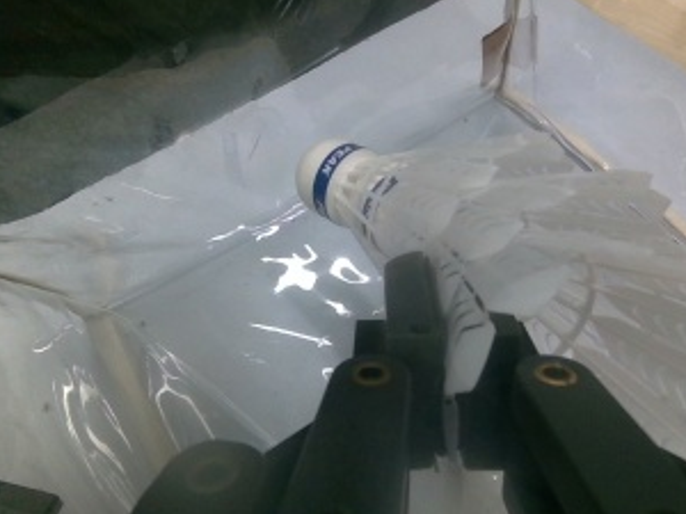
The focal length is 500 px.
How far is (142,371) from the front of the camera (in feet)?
0.699

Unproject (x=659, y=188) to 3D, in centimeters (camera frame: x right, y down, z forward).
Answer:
(16.0, -3.5, 23.7)

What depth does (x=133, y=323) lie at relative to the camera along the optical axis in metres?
0.232

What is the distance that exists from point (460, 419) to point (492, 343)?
0.013 metres

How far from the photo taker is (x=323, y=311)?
22.6cm

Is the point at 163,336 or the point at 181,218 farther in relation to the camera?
the point at 181,218

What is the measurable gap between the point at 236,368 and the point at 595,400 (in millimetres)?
176

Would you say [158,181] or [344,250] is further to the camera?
[158,181]

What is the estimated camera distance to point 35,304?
24.2 centimetres

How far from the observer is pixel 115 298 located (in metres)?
0.241

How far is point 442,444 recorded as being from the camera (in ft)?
0.251

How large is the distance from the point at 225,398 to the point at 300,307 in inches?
1.97

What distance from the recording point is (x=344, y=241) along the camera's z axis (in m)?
0.242

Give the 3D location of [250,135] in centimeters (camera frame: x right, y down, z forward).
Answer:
(-5.1, -6.7, 28.3)

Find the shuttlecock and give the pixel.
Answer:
(499, 211)

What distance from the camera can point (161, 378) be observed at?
0.211 m

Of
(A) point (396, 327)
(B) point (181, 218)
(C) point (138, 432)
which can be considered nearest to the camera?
(A) point (396, 327)

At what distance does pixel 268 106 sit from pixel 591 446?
272mm
